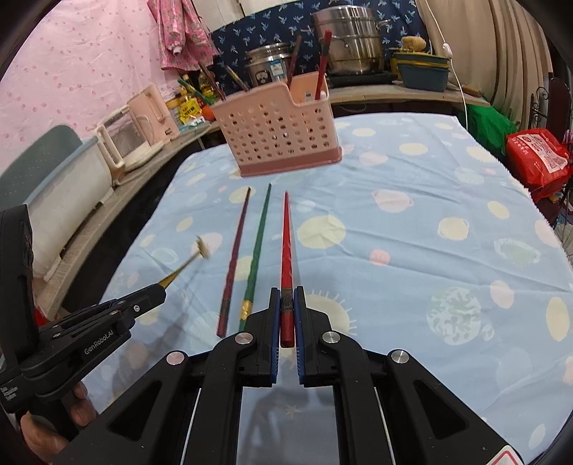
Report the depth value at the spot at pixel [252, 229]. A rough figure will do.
about 0.28 metres
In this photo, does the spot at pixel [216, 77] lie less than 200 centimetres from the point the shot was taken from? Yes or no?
yes
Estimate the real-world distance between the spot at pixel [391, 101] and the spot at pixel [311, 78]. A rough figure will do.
about 0.48 metres
